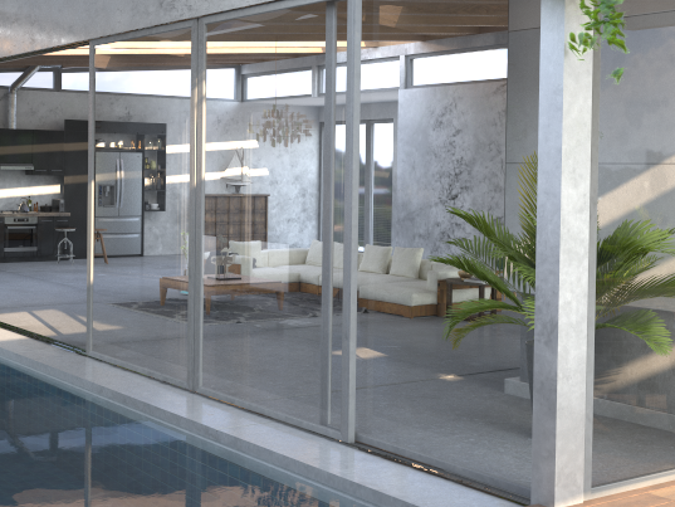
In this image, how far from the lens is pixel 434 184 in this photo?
244 inches

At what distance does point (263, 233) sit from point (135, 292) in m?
1.92

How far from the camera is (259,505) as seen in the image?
569 centimetres

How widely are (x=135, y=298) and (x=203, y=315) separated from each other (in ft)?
3.47

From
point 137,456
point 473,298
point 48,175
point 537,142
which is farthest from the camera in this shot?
point 48,175

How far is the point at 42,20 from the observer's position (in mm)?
10216

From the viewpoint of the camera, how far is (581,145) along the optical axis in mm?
5432

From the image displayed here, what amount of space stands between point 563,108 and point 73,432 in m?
3.76

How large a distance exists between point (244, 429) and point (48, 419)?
1409 mm

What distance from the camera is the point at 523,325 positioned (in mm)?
5714

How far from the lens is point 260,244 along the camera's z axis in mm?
7431

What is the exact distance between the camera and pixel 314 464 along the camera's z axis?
20.6 ft

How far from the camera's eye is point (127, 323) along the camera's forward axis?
29.5 ft

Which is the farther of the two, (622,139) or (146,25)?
(146,25)

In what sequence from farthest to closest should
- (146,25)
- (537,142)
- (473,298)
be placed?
(146,25) → (473,298) → (537,142)

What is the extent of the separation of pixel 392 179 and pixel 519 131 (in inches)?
39.8

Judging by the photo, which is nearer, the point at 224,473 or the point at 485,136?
the point at 485,136

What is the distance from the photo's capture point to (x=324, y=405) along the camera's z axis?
6.92 meters

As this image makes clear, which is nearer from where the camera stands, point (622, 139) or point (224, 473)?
point (622, 139)

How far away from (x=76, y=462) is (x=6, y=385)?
241 centimetres

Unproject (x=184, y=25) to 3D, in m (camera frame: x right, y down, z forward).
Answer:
(-1.14, -1.69, 8.14)

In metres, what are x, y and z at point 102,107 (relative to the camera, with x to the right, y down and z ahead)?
(-1.98, -1.23, 9.27)

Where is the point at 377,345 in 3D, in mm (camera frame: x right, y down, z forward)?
(234, 538, 6630)
